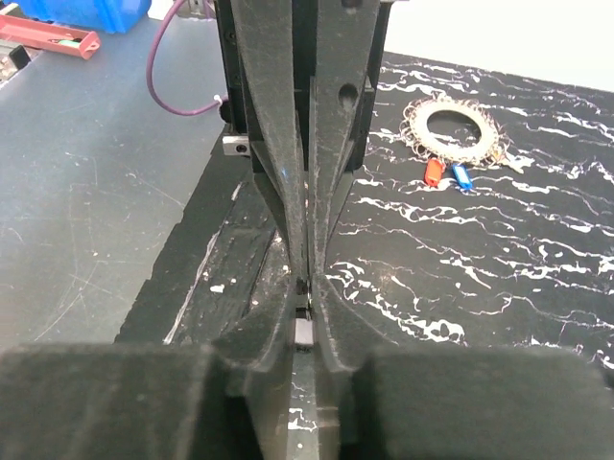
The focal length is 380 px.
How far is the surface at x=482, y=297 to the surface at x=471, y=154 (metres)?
About 0.230 metres.
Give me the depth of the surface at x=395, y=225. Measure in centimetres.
Depth: 48.6 centimetres.
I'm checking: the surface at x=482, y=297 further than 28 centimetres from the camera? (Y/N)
Y.
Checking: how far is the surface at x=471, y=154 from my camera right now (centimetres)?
55.5 centimetres, roughly.
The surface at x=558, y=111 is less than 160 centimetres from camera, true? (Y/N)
Y.
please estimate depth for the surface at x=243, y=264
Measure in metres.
I'd say 0.446 metres.
